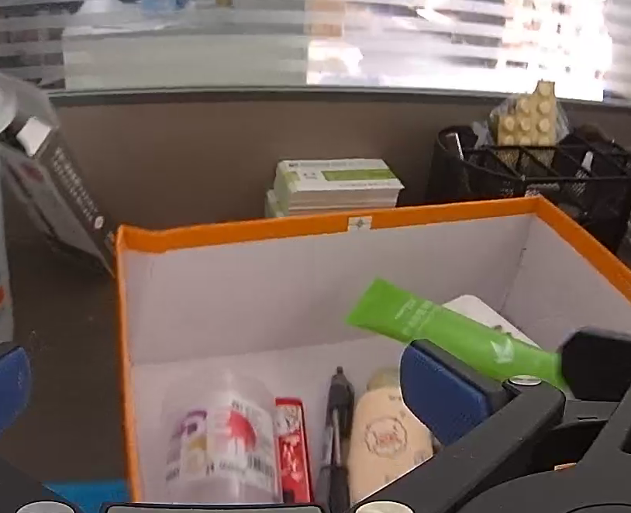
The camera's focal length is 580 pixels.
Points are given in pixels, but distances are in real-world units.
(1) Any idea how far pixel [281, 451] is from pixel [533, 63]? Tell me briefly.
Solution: About 16.6 inches.
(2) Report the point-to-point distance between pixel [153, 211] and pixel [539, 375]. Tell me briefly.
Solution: It comes to 13.3 inches.
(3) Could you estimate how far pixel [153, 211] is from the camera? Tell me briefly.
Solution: 18.9 inches.
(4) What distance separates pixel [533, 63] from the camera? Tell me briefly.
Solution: 20.0 inches.
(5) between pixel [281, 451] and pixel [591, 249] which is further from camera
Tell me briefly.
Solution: Pixel [591, 249] lies farther out.
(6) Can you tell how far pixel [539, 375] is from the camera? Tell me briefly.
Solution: Somewhere near 11.3 inches.
